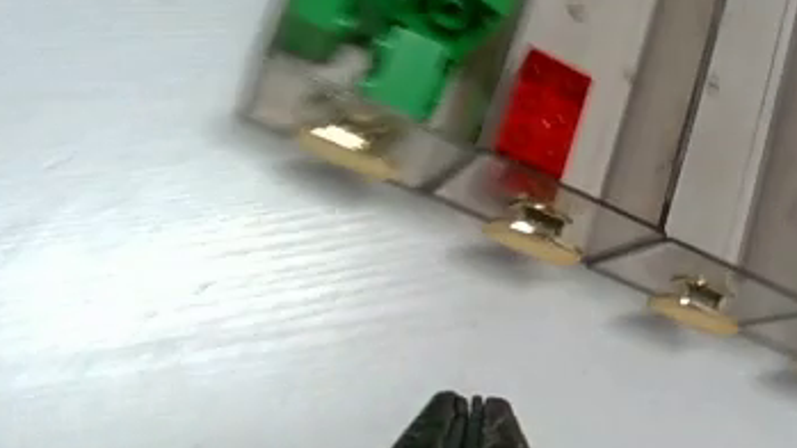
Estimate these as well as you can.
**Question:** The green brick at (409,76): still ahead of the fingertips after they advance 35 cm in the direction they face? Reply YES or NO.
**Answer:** NO.

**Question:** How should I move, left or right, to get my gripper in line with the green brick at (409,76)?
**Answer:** left

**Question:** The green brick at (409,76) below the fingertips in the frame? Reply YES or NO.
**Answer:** NO.

